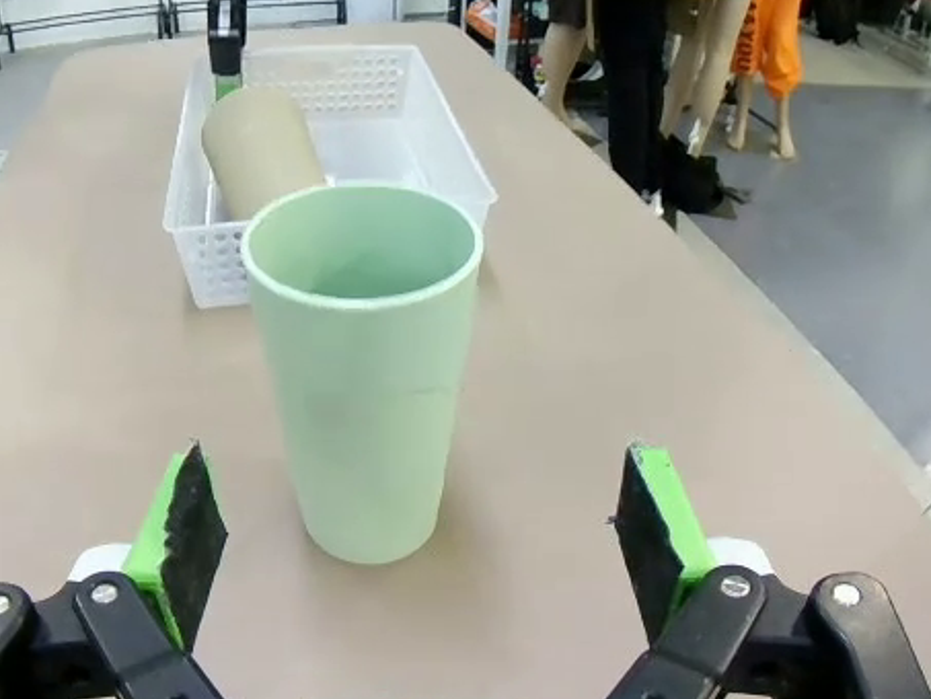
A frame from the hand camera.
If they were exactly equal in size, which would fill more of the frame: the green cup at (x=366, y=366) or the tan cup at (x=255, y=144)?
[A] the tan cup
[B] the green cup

B

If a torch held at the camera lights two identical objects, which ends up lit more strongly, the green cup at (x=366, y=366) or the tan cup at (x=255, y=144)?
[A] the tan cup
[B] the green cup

B

